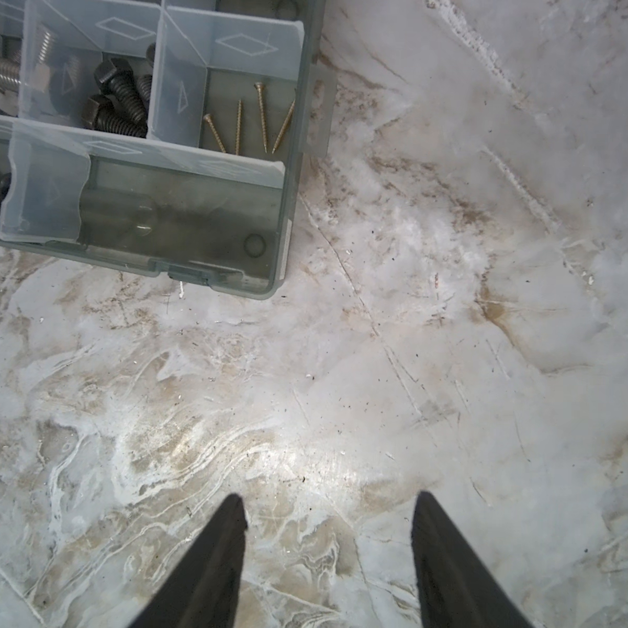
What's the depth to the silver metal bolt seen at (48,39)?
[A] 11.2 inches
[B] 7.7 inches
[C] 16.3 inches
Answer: [B] 7.7 inches
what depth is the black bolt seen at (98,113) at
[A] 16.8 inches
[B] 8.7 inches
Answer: [B] 8.7 inches
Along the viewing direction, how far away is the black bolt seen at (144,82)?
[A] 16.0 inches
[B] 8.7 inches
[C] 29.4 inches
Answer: [B] 8.7 inches
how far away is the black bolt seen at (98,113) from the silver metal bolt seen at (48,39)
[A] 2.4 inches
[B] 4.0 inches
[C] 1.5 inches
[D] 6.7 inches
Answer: [C] 1.5 inches
